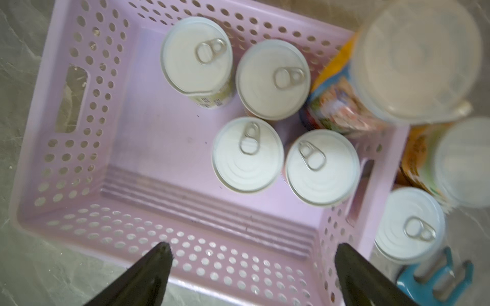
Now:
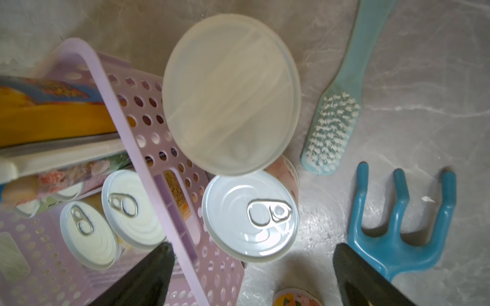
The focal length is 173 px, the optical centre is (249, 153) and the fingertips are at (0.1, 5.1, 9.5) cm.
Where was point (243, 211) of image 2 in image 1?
[403, 219]
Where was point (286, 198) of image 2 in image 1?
[435, 229]
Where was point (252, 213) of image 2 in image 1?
[409, 224]
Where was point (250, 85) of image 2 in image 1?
out of view
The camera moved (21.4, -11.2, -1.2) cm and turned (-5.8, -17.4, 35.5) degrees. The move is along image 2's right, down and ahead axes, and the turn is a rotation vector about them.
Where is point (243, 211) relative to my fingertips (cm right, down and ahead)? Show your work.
In image 1: (403, 219)
Lens distortion: small
Corrected for the turn = (403, 219) rotated by (5.8, 17.4, -35.5) degrees = (546, 59)
Shift in x = 546 − 243 = 303 px
Pixels from centre = 546 − 249 = 297 px
Depth = (focal length × move right − pixels from centre × move ahead) / shift = (173 × 21.4 − 297 × (-1.2)) / 303 = (3702.2 − (-356.4)) / 303 = 4058.6 / 303 = 13.4 cm
Right of the camera ≈ -0.5 cm
Down from the camera ≈ 4.2 cm
Offset = (right, down, depth) − fingertips = (-0.5, 4.2, 13.4) − (0.1, 5.1, 9.5) = (-0.6, -0.9, 3.9) cm
Between the fingers? no
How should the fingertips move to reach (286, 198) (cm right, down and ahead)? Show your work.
In image 1: (435, 229)
Lens distortion: small
Corrected for the turn = (435, 229) rotated by (5.8, 17.4, -35.5) degrees = (622, 34)
Shift in x = 622 − 286 = 336 px
Pixels from centre = 622 − 249 = 373 px
Depth = (focal length × move right − pixels from centre × move ahead) / shift = (173 × 21.4 − 373 × (-1.2)) / 336 = (3702.2 − (-447.6)) / 336 = 4149.8 / 336 = 12.4 cm
Right of the camera ≈ 2.7 cm
Down from the camera ≈ 3.0 cm
Offset = (right, down, depth) − fingertips = (2.7, 3.0, 12.4) − (0.1, 5.1, 9.5) = (2.6, -2.1, 2.9) cm
Between the fingers? no
